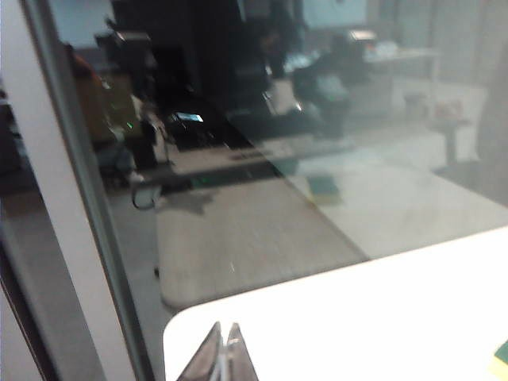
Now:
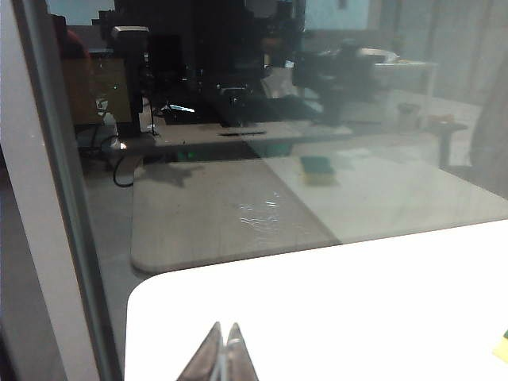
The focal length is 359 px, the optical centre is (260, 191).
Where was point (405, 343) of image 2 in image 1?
[406, 361]
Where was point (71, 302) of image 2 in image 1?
[114, 341]
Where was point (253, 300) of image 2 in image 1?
[271, 328]
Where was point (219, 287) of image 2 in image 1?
[241, 318]
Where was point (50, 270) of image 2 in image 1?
[96, 316]
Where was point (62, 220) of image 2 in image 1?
[103, 274]
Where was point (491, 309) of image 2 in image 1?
[485, 323]
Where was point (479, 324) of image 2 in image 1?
[473, 338]
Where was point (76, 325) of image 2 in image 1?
[120, 359]
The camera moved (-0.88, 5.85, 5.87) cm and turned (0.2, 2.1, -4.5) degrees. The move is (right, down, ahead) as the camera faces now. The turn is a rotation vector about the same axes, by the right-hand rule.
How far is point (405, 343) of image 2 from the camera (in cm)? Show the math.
Same point in image 1: (406, 361)
Lens distortion: small
Corrected for the turn = (406, 361) rotated by (-0.2, -2.1, 4.5) degrees = (378, 371)
Shift in y = 371 - 343 = 28 px
Pixels from centre = 371 - 191 = 180 px
Depth = (focal length × move down - pixels from centre × move ahead) / shift = (359 × 5.85 - 180 × 5.87) / 28 = (2100.15 - 1056.6) / 28 = 1043.55 / 28 = 37.3 cm
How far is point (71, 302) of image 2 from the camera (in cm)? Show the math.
Same point in image 1: (114, 341)
Lens distortion: small
Corrected for the turn = (114, 341) rotated by (-0.2, -2.1, 4.5) degrees = (87, 332)
Shift in y = 332 - 302 = 30 px
Pixels from centre = 332 - 191 = 141 px
Depth = (focal length × move down - pixels from centre × move ahead) / shift = (359 × 5.85 - 141 × 5.87) / 30 = (2100.15 - 827.67) / 30 = 1272.48 / 30 = 42.4 cm
